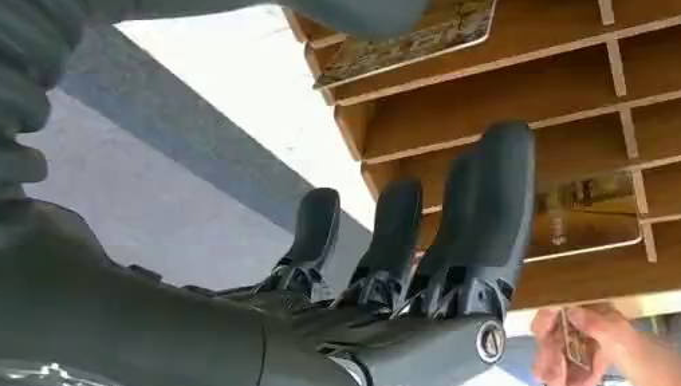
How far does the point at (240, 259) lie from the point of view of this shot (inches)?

Roughly 90.7 inches.

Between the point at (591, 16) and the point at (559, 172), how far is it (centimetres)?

About 5.8 centimetres apart.

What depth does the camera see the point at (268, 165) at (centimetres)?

Roughly 176.2 centimetres.

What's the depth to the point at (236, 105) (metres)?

Approximately 0.317 metres.

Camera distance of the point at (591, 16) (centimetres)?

17.9 centimetres, roughly.

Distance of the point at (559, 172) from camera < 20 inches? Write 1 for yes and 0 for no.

1

